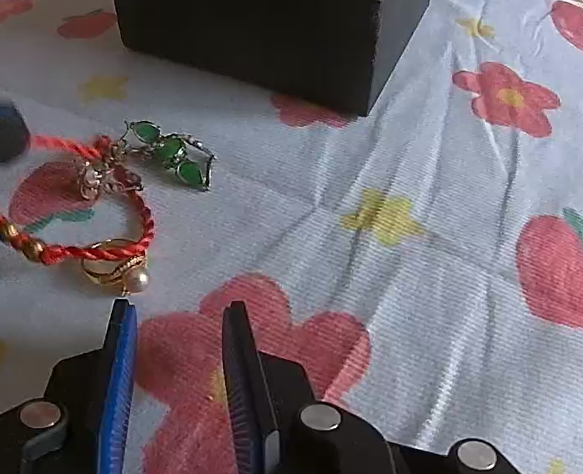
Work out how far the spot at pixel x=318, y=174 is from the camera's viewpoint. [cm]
I'd estimate 18.3 centimeters.

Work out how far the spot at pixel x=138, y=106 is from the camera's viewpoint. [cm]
I'd estimate 20.4 centimeters.

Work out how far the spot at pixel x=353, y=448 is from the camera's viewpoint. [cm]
I'd estimate 7.6 centimeters.

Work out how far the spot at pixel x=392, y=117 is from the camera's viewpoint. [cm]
I'd estimate 20.6 centimeters.

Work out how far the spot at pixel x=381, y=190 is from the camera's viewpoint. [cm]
I'd estimate 17.9 centimeters.

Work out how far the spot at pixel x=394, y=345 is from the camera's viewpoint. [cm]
I'd estimate 14.1 centimeters.

